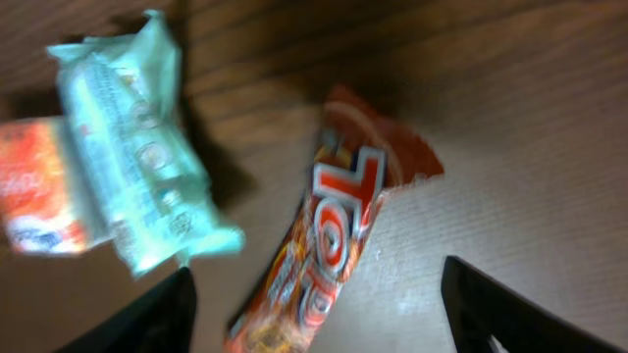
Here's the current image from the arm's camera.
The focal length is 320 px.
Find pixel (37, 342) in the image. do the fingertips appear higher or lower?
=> Higher.
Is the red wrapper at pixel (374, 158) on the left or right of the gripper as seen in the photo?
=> Right.
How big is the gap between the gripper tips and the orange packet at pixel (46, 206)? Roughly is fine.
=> 158 millimeters.
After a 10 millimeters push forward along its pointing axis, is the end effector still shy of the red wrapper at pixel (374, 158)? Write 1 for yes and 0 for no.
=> 1
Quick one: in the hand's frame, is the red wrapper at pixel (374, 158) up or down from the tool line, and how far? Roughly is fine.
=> Up by 33 millimeters.
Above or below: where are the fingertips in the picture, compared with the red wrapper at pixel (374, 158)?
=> Below.
